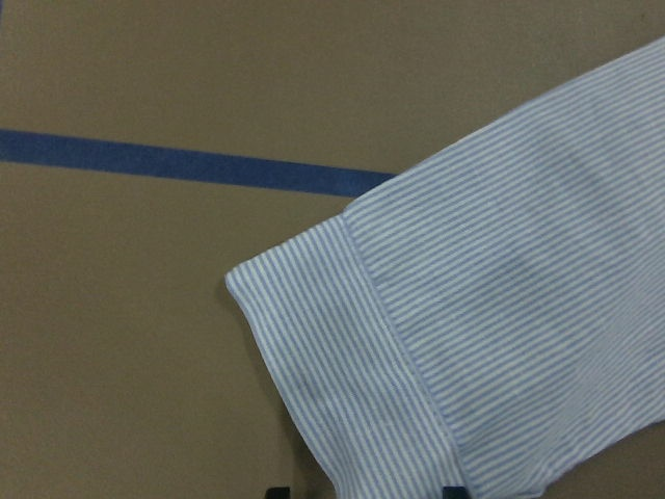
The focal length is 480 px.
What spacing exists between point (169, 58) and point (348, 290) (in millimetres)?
95

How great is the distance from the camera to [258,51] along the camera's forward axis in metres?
0.16

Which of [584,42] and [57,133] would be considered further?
[584,42]

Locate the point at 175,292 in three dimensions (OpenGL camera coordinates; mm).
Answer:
(-50, -13, -153)

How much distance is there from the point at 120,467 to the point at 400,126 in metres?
0.14

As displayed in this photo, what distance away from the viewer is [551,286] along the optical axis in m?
0.17

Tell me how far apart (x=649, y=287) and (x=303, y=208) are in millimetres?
132

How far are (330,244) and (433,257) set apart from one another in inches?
1.44

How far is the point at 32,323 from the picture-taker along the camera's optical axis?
0.475 feet

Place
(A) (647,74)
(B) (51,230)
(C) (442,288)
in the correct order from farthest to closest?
(A) (647,74) > (C) (442,288) > (B) (51,230)

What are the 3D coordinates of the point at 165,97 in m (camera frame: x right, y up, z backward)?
(-0.054, 0.050, -0.155)

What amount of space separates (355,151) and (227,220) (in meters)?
0.05

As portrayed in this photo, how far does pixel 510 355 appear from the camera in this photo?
16.4cm

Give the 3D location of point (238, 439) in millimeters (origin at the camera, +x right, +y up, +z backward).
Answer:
(-30, -60, -155)

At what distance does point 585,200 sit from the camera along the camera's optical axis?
175 millimetres

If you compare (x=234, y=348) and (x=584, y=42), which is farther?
(x=584, y=42)

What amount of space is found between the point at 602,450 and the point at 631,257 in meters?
0.07

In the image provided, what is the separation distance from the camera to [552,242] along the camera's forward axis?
0.17 meters

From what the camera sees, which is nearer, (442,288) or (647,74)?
(442,288)

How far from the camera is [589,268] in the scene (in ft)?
0.56

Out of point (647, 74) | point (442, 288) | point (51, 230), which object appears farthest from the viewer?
point (647, 74)

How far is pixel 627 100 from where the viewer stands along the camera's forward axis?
185 millimetres

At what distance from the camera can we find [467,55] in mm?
176
